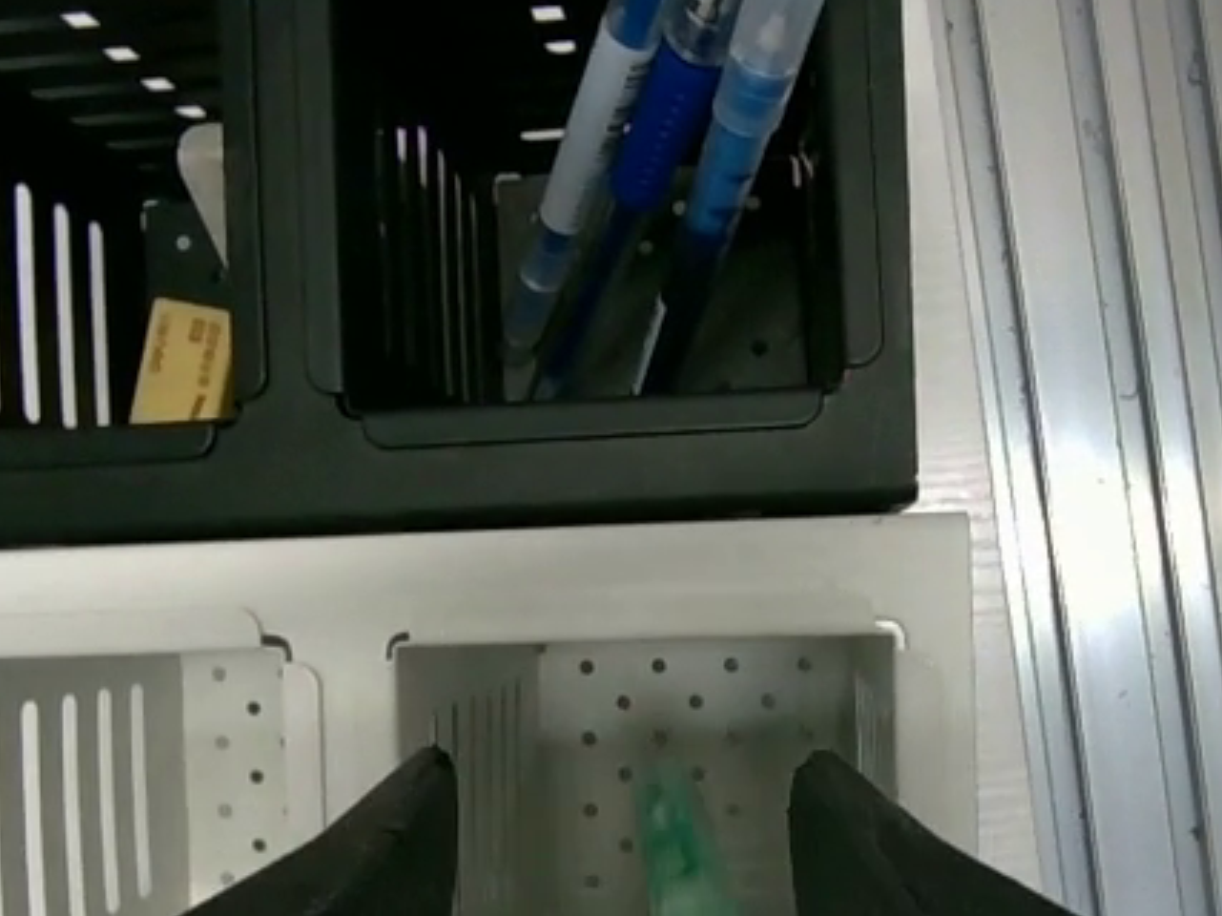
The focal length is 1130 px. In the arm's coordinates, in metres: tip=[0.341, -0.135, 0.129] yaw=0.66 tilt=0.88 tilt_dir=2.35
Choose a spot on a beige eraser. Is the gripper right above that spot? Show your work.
Beige eraser: pixel (184, 344)
Where the gripper would land: (696, 714)
Error right in the image ≈ -0.122 m
Error up in the image ≈ 0.088 m
Image right, in the arm's axes = (cos(yaw), sin(yaw)) = (cos(0.66), sin(0.66)) = (0.790, 0.613)
Image up, in the arm's axes = (-sin(yaw), cos(yaw)) = (-0.613, 0.790)
Move = error right × image right + error up × image up = -0.122 × (0.790, 0.613) + 0.088 × (-0.613, 0.790) = (-0.150, -0.005) m
Goal = tip + move = (0.341, -0.135) + (-0.150, -0.005) = (0.191, -0.140) m
Length of the move = √((-0.150)² + (-0.005)²) = 0.150 m
Lined up (within 0.02 m)? 0.150 ≥ 0.02, so no
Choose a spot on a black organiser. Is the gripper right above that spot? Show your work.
Black organiser: pixel (307, 473)
Where the gripper would land: (696, 714)
Error right in the image ≈ -0.050 m
Error up in the image ≈ 0.043 m
Image right, in the arm's axes = (cos(yaw), sin(yaw)) = (cos(0.66), sin(0.66)) = (0.790, 0.613)
Image up, in the arm's axes = (-sin(yaw), cos(yaw)) = (-0.613, 0.790)
Move = error right × image right + error up × image up = -0.050 × (0.790, 0.613) + 0.043 × (-0.613, 0.790) = (-0.066, 0.003) m
Goal = tip + move = (0.341, -0.135) + (-0.066, 0.003) = (0.275, -0.132) m
Length of the move = √((-0.066)² + 0.003²) = 0.066 m
Lined up (within 0.02 m)? 0.066 ≥ 0.02, so no
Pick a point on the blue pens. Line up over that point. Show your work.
Blue pens: pixel (668, 144)
Where the gripper would land: (696, 714)
Error right in the image ≈ 0.001 m
Error up in the image ≈ 0.101 m
Image right, in the arm's axes = (cos(yaw), sin(yaw)) = (cos(0.66), sin(0.66)) = (0.790, 0.613)
Image up, in the arm's axes = (-sin(yaw), cos(yaw)) = (-0.613, 0.790)
Move = error right × image right + error up × image up = 0.001 × (0.790, 0.613) + 0.101 × (-0.613, 0.790) = (-0.061, 0.080) m
Goal = tip + move = (0.341, -0.135) + (-0.061, 0.080) = (0.280, -0.055) m
Length of the move = √((-0.061)² + 0.080²) = 0.101 m
Lined up to begin with (within 0.02 m)? 0.101 ≥ 0.02, so no
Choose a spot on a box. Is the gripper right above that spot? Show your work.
Box: pixel (52, 774)
Where the gripper would land: (696, 714)
Error right in the image ≈ -0.128 m
Error up in the image ≈ -0.010 m
Image right, in the arm's axes = (cos(yaw), sin(yaw)) = (cos(0.66), sin(0.66)) = (0.790, 0.613)
Image up, in the arm's axes = (-sin(yaw), cos(yaw)) = (-0.613, 0.790)
Move = error right × image right + error up × image up = -0.128 × (0.790, 0.613) + (-0.010) × (-0.613, 0.790) = (-0.095, -0.086) m
Goal = tip + move = (0.341, -0.135) + (-0.095, -0.086) = (0.246, -0.221) m
Length of the move = √((-0.095)² + (-0.086)²) = 0.128 m
Lined up (within 0.02 m)? 0.128 ≥ 0.02, so no
